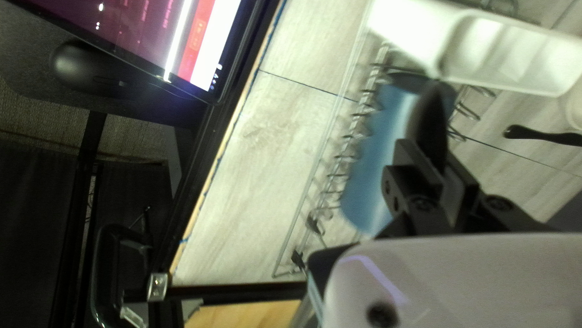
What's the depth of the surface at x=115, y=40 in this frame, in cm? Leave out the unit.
25.8

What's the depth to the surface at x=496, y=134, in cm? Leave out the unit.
46.2

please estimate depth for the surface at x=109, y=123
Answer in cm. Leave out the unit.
119.7

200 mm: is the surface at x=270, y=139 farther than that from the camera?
Yes

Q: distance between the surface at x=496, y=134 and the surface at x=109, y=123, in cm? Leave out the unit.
119.9

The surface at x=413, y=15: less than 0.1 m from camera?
No

